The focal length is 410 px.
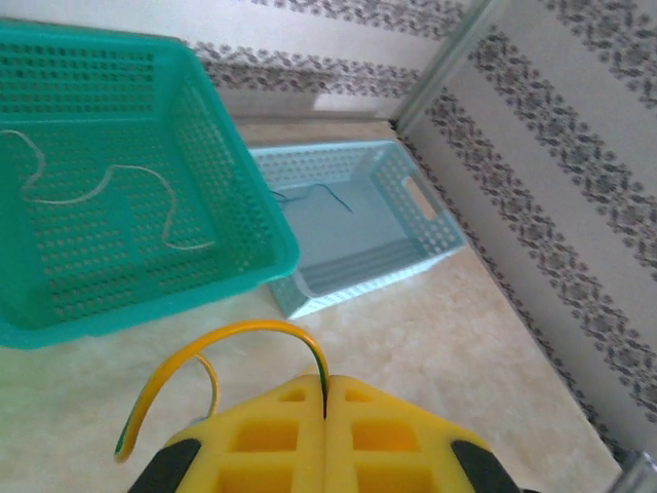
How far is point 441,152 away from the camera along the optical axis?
2.725ft

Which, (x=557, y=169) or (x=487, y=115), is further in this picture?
(x=487, y=115)

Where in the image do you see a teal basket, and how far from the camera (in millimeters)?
(221, 154), 476 millimeters

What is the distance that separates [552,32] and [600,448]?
63.8cm

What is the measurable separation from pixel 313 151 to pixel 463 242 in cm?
24.8

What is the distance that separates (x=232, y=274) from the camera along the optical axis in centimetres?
47.7

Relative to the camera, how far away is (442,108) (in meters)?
0.809

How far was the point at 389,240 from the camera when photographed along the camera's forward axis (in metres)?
0.633

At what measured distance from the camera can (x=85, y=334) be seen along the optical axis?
292 millimetres

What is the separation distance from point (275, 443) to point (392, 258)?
1.823 feet

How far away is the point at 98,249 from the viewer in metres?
0.429

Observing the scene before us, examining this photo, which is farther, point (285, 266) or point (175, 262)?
point (175, 262)

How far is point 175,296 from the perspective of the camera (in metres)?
0.332

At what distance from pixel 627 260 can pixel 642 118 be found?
204 mm

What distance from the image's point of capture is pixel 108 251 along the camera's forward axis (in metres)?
0.433

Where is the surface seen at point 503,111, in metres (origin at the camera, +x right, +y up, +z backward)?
(0.323, 0.246, -0.712)

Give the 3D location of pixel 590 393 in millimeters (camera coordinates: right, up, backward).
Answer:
(455, -243, -675)

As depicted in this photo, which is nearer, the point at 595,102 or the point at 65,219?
the point at 65,219
